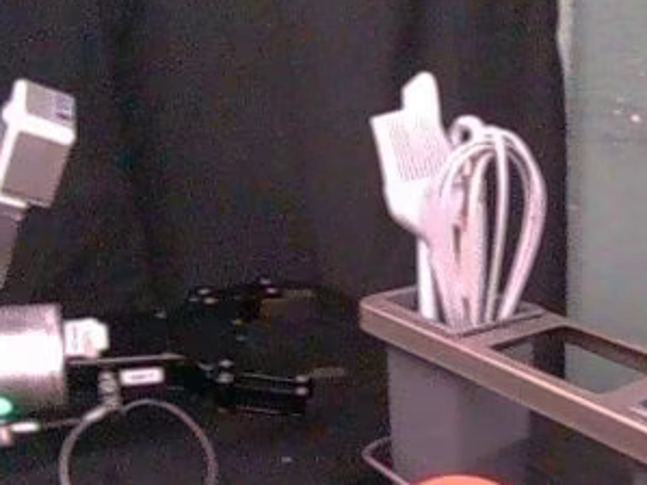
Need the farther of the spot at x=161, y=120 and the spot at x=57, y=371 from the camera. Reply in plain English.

Farther: the spot at x=161, y=120

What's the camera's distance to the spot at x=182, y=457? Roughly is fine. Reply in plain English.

24 inches, roughly.

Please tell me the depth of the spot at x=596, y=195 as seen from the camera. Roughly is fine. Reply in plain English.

It's 39 inches away.

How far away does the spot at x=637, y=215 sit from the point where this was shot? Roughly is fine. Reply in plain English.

Maybe 37 inches.

